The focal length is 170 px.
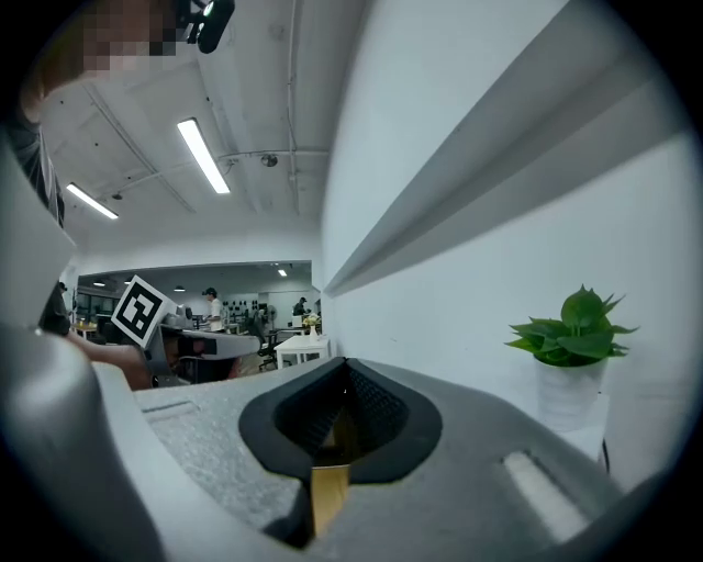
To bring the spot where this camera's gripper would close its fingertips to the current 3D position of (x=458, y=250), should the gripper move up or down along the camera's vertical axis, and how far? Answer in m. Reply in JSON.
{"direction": "up", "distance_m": 0.131}

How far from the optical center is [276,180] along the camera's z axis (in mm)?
2241

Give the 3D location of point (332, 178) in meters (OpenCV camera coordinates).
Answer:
(-0.164, -1.010, 1.522)

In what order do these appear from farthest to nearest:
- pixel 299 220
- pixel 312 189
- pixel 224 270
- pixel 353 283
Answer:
pixel 224 270, pixel 299 220, pixel 312 189, pixel 353 283

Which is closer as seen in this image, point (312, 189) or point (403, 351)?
point (403, 351)

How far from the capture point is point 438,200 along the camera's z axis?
1.427 ft

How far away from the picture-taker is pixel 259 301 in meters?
4.367

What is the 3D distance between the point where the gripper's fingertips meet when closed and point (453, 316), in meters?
0.473

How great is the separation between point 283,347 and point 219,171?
2.279 metres

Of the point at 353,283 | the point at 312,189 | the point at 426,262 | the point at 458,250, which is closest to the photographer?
the point at 458,250

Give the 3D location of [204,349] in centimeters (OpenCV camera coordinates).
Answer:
(-16.2, 8.0, 14.4)

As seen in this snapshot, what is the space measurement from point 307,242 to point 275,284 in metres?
2.129

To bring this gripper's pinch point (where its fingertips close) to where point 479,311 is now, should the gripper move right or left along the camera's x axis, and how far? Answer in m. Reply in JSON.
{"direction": "right", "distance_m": 0.343}

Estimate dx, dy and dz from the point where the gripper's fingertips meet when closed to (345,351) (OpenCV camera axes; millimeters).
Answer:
(-32, 865, 1867)

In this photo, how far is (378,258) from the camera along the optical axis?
94.6 cm

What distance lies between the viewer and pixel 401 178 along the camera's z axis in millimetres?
397

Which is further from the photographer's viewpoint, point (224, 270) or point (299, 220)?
point (224, 270)

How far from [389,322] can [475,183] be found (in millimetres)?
718

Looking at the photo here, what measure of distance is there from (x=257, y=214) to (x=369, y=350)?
3.221 metres

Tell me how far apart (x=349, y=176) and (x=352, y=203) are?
0.631 ft

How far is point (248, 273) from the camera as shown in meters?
4.392

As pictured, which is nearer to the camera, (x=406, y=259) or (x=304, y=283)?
(x=406, y=259)

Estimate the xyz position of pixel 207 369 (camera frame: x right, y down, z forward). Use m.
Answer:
(-0.169, 0.109, 0.148)

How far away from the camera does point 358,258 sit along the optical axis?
3.348ft

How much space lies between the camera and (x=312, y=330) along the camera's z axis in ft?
6.863

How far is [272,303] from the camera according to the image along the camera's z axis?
14.534 feet

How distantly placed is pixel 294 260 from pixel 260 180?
58.37 inches
